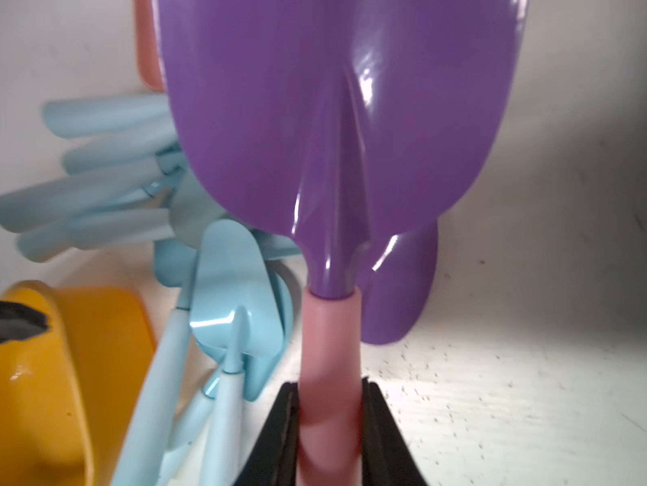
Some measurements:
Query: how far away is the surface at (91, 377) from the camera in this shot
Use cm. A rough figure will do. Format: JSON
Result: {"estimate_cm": 18}
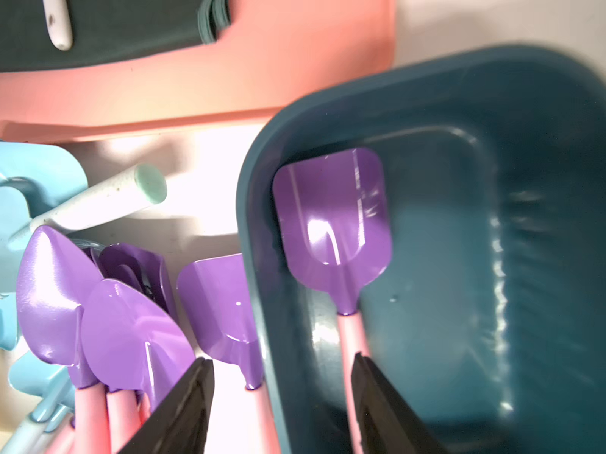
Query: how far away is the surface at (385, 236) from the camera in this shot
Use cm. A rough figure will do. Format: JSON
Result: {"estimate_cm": 17}
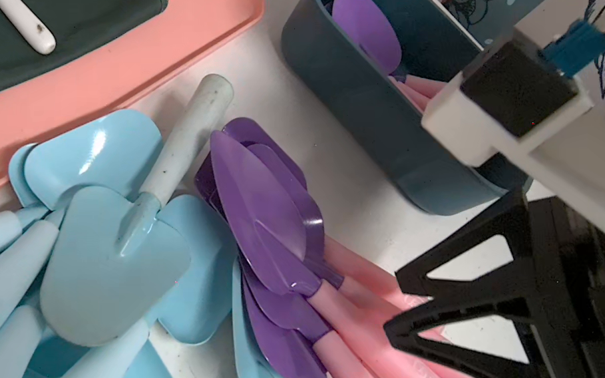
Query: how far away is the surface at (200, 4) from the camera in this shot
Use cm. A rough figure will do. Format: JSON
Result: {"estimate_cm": 39}
